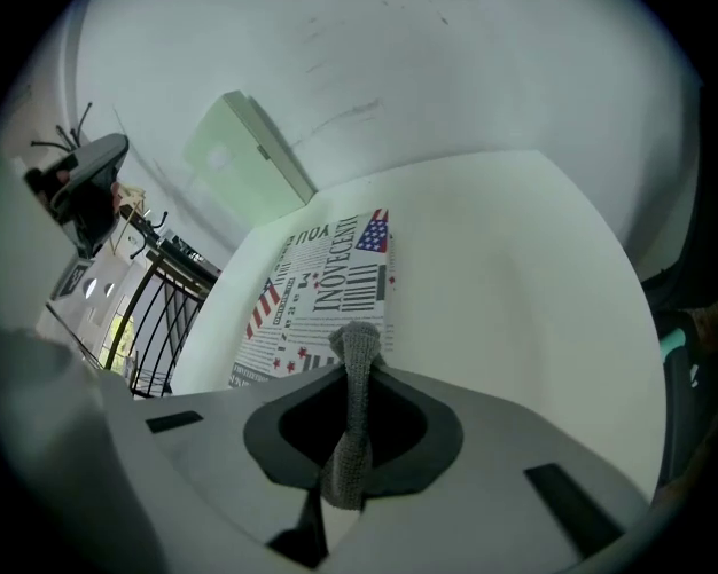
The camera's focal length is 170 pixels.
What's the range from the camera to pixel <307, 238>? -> Approx. 0.239 m
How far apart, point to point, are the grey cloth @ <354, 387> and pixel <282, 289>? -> Approx. 0.152 m
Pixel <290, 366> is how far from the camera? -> Approx. 0.140 m
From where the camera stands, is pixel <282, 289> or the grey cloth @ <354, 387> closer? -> The grey cloth @ <354, 387>
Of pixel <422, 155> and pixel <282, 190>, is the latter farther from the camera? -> Yes
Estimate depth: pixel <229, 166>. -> Approx. 0.310 m
